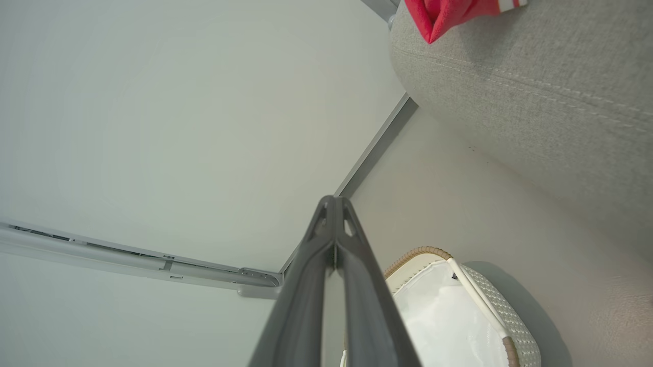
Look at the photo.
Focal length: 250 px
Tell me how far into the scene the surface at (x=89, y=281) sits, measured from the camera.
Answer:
25.1 in.
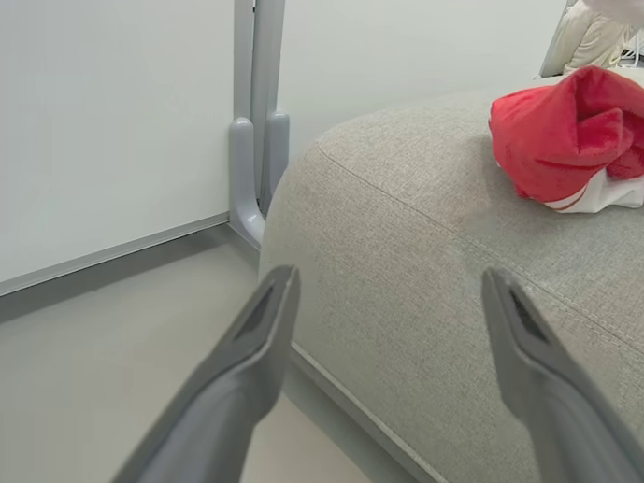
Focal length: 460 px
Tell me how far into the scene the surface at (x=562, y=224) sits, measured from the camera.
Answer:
13.2 in.
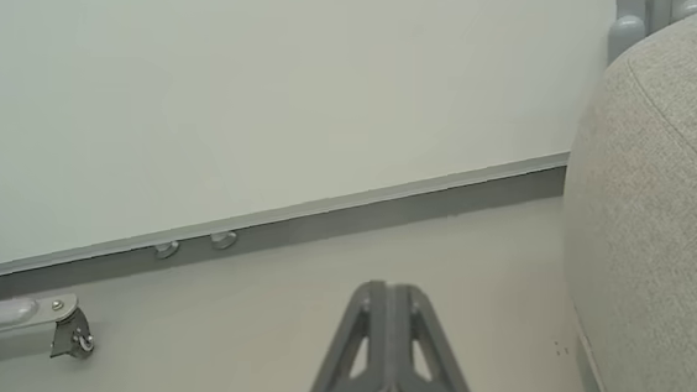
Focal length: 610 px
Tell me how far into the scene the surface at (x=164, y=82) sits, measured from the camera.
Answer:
28.2 in.
